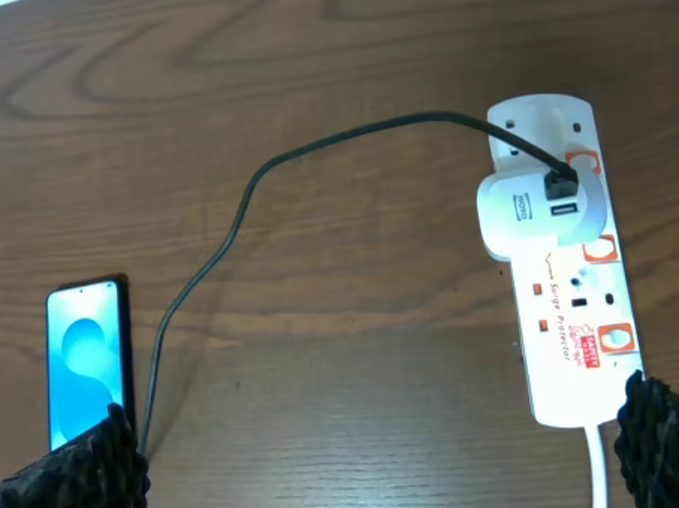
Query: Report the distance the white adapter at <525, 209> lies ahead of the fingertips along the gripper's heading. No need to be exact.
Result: roughly 0.19 metres
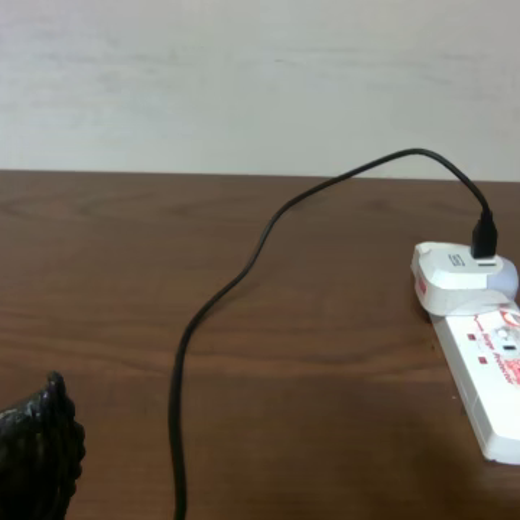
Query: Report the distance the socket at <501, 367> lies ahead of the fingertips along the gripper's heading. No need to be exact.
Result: roughly 0.17 metres
